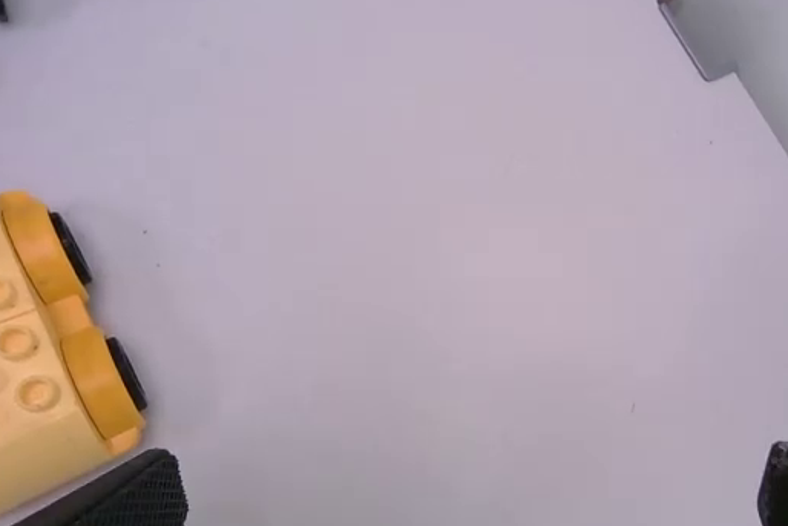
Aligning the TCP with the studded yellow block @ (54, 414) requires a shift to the left.
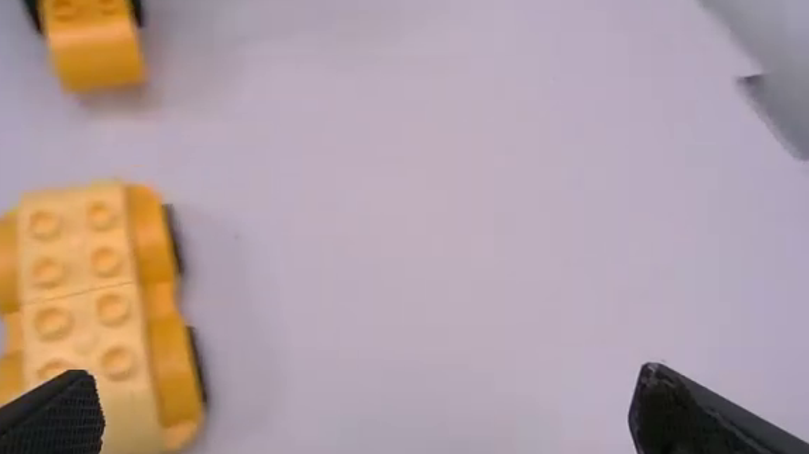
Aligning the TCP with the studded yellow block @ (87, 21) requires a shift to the left.
